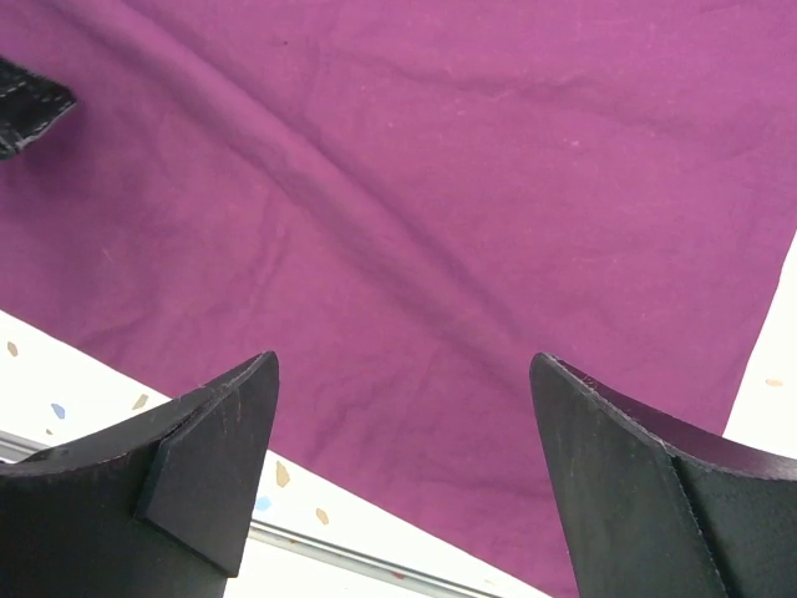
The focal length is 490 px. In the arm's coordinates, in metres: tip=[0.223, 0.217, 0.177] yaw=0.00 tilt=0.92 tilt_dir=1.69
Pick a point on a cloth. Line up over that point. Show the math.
Cloth: at (405, 196)
Going straight down, the gripper lands at: (446, 345)
Error right in the image ≈ -0.025 m
Error up in the image ≈ 0.094 m
Image right, in the arm's axes = (cos(yaw), sin(yaw)) = (cos(0.00), sin(0.00)) = (1.000, 0.000)
Image up, in the arm's axes = (-sin(yaw), cos(yaw)) = (0.000, 1.000)
Move = error right * image right + error up * image up = -0.025 * (1.000, 0.000) + 0.094 * (0.000, 1.000) = (-0.025, 0.094) m
New position = tip + move = (0.223, 0.217) + (-0.025, 0.094) = (0.198, 0.311) m
Length of the move = sqrt((-0.025)^2 + 0.094^2) = 0.097 m
Lined up to begin with (within 0.02 m)? 0.097 >= 0.02, so no
